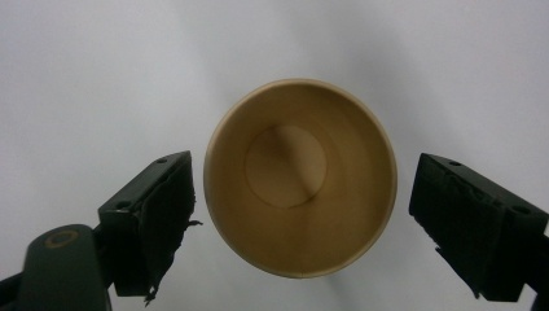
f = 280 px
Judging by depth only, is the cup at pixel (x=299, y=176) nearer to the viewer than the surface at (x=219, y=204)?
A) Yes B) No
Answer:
B) No
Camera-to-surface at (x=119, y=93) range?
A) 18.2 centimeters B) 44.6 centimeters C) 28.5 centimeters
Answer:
A) 18.2 centimeters
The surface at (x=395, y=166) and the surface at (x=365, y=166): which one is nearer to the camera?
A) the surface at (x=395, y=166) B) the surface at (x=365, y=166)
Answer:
A) the surface at (x=395, y=166)
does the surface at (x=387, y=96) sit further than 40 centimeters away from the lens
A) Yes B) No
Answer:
B) No
